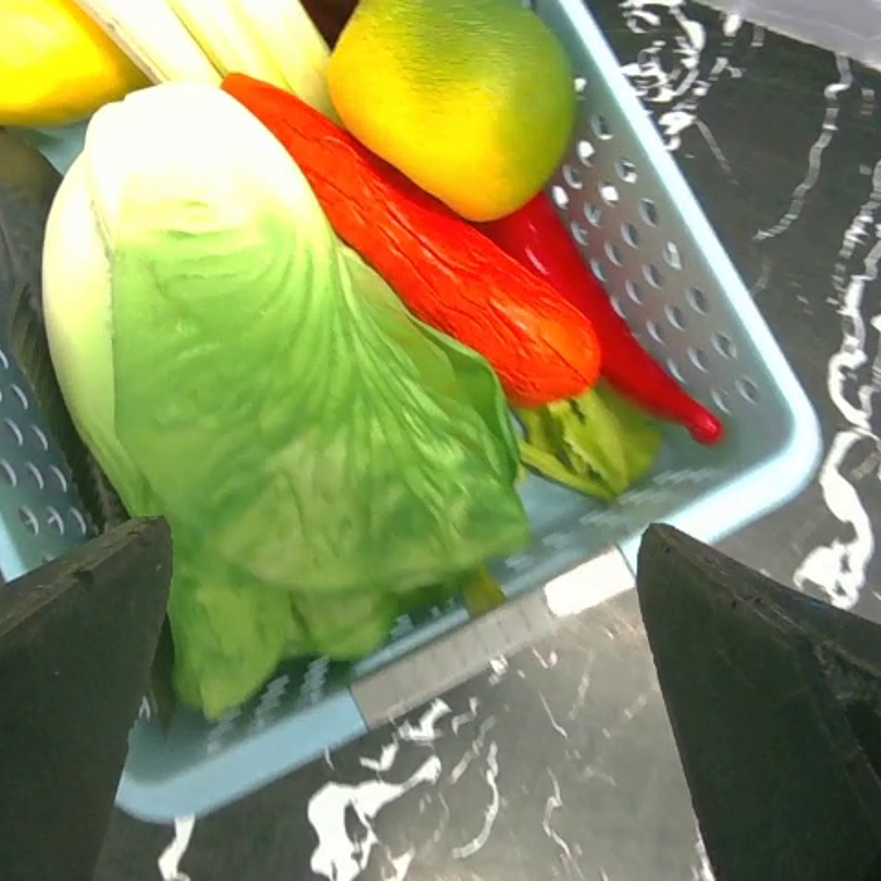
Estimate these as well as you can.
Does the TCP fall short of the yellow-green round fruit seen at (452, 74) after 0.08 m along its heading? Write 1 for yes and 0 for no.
1
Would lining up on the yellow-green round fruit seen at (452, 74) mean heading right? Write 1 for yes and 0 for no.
1
